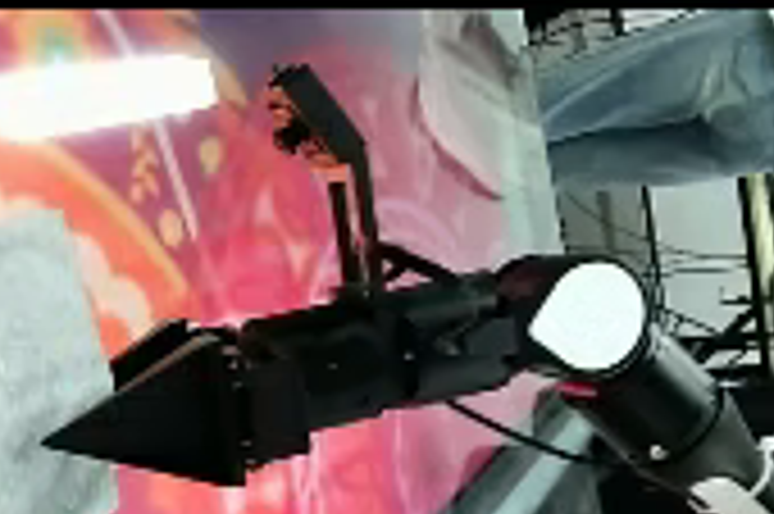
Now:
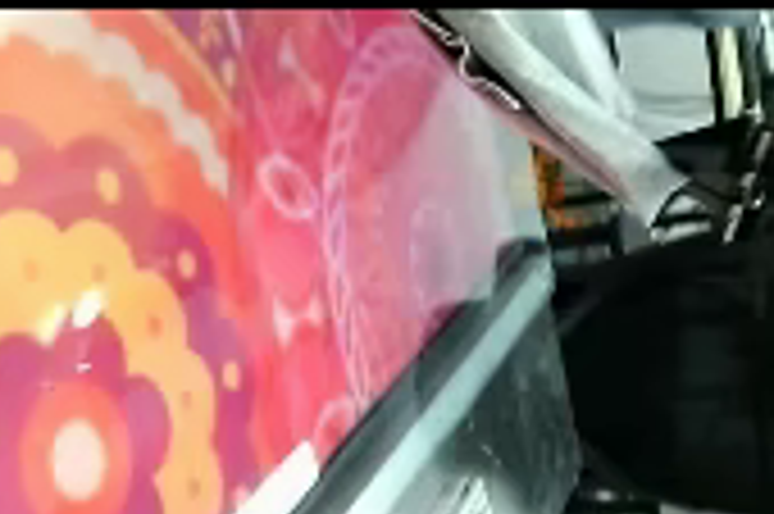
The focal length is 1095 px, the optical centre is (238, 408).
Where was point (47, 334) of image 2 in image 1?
hidden
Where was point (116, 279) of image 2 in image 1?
hidden
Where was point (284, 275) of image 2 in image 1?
hidden
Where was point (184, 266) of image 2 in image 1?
hidden
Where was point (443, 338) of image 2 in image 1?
[486, 478]
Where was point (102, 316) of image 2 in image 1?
hidden
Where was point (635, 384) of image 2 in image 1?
out of view
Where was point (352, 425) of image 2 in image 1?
out of view
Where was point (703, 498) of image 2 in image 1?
out of view
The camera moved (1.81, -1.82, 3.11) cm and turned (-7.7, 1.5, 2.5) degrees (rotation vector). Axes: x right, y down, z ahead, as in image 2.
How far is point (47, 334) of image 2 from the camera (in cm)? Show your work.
Match in image 1: hidden, so can't triangulate
Estimated depth: about 52.2 cm
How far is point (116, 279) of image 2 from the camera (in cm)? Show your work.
Match in image 1: hidden, so can't triangulate
Estimated depth: about 56.7 cm
